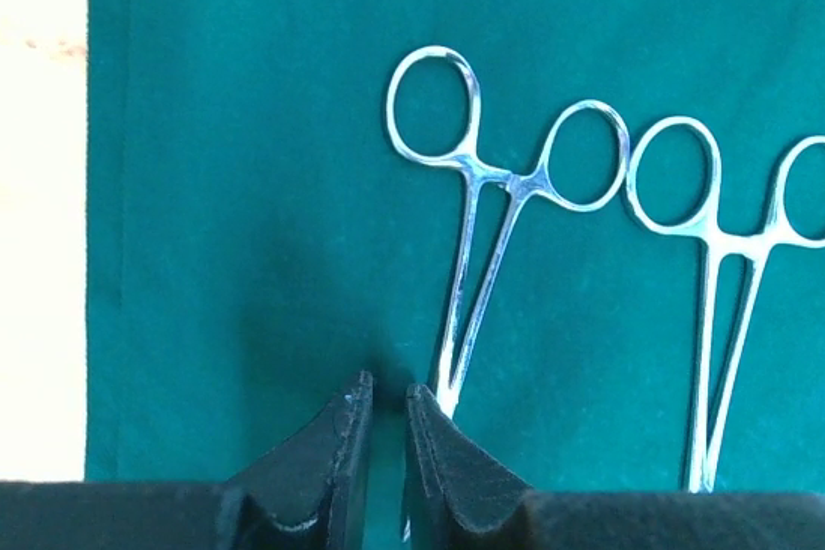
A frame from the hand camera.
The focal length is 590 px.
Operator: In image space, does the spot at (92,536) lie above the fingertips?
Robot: no
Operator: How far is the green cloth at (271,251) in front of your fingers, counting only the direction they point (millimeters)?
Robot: about 20 mm
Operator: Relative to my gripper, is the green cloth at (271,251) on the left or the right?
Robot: left
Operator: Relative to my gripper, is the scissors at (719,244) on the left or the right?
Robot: right
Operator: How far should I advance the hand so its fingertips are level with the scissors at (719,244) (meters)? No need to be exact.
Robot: about 0.04 m
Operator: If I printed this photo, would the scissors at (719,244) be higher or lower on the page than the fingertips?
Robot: higher
